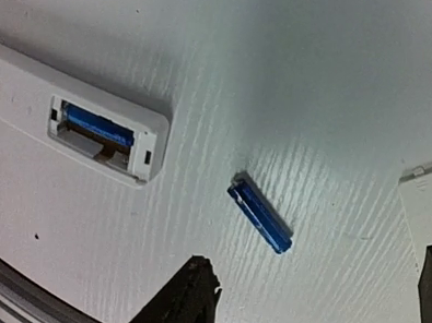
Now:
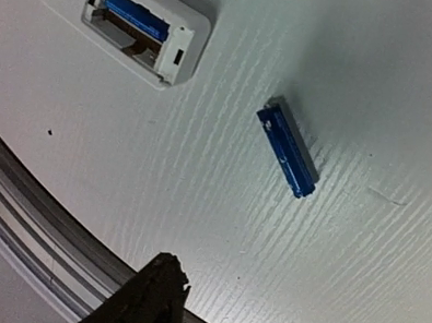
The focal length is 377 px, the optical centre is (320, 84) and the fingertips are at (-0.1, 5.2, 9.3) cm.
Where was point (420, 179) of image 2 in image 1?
[380, 215]
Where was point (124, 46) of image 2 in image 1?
[94, 154]
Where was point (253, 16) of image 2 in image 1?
[204, 107]
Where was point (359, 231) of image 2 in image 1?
[338, 268]
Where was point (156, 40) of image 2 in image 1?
[124, 145]
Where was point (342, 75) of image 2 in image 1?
[294, 145]
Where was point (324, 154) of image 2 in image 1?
[292, 212]
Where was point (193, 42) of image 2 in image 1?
[157, 142]
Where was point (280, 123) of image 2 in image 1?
[249, 196]
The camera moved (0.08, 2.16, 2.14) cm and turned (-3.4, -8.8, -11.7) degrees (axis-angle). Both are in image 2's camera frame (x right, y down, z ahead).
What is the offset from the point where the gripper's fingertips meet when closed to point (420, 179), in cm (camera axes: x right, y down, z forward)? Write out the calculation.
In image 1: (380, 215)
Lens distortion: too large to triangulate
Depth by eye ~ 15.8 cm
Right of the camera ~ 4.4 cm
Down from the camera ~ 4.2 cm
From the fingertips = (right, down, depth) - fingertips = (4.4, 4.2, 15.8) - (-0.1, 5.2, 9.3) = (4.5, -1.0, 6.5) cm
Between the fingers? no
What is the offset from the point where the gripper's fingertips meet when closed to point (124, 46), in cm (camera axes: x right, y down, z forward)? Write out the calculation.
In image 1: (94, 154)
Lens distortion: too large to triangulate
Depth by eye ~ 15.7 cm
Right of the camera ~ -9.0 cm
Down from the camera ~ -1.8 cm
From the fingertips = (right, down, depth) - fingertips = (-9.0, -1.8, 15.7) - (-0.1, 5.2, 9.3) = (-8.9, -7.0, 6.4) cm
Between the fingers? no
